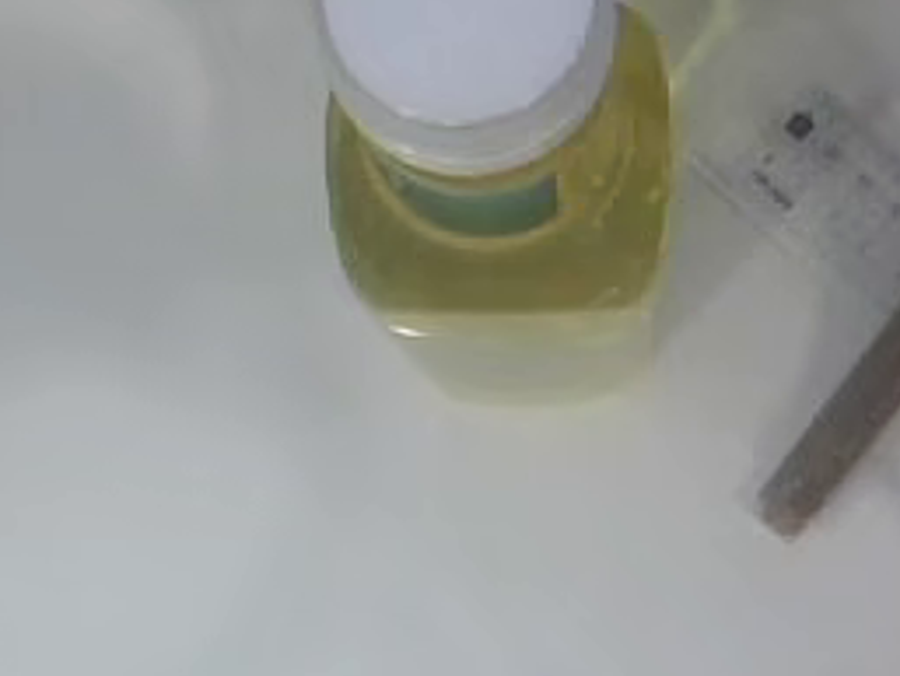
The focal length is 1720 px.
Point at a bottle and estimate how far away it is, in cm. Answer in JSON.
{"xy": [502, 159], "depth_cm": 23.8}
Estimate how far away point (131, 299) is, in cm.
43.2
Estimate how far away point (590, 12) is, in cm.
22.7
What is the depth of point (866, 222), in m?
0.425
